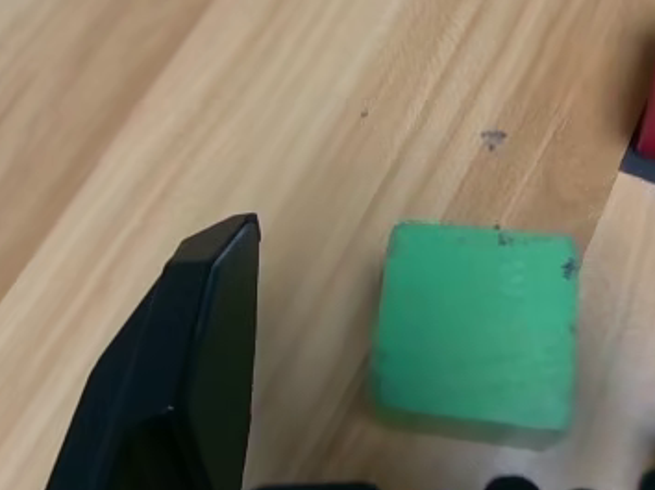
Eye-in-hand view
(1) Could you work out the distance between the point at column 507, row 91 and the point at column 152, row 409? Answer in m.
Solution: ~0.161 m
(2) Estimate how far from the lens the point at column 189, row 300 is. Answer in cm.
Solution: ~9.2 cm
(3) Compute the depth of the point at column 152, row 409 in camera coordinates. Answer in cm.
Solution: ~7.6 cm
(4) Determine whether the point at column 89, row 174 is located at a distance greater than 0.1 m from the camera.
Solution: Yes
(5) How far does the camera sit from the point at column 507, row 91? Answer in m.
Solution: ~0.207 m
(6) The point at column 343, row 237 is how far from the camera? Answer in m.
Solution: ~0.200 m
